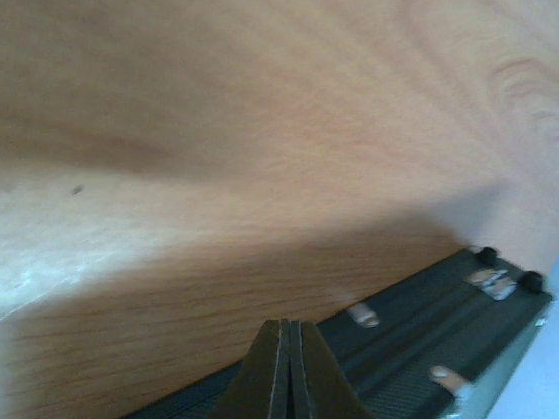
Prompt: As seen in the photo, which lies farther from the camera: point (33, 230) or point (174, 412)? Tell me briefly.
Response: Point (174, 412), I'd say.

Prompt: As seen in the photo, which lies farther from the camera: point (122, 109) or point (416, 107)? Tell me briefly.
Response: Point (416, 107), I'd say.

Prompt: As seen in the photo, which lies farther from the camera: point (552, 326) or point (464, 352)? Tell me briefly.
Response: Point (552, 326), I'd say.

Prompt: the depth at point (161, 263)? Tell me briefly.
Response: Roughly 110 mm from the viewpoint.

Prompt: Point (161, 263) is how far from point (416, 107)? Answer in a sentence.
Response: It's about 119 mm.

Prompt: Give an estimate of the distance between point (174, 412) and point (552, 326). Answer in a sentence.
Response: I'd say 787 mm.

